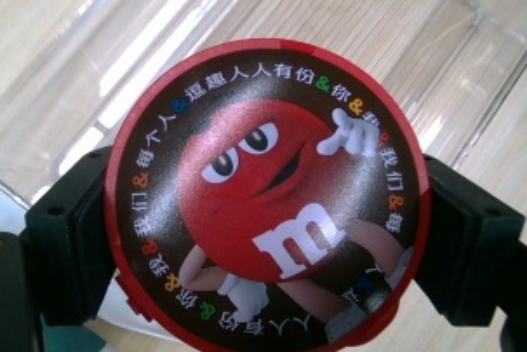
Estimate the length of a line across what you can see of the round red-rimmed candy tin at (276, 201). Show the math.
True size ≈ 6.5 cm
Edges: (106, 201), (426, 201)
Size in the image = 426 - 106 = 320 px
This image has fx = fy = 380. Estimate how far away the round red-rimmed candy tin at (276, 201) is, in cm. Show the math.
Depth = focal length × true size / size in the image = 380 × 6.5 / 320 = 7.7 cm
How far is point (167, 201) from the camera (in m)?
0.075
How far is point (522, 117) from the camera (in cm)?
24.3
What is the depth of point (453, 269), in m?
0.075
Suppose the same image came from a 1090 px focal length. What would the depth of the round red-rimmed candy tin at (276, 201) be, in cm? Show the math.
Depth = focal length × true size / size in the image = 1090 × 6.5 / 320 = 22.1 cm
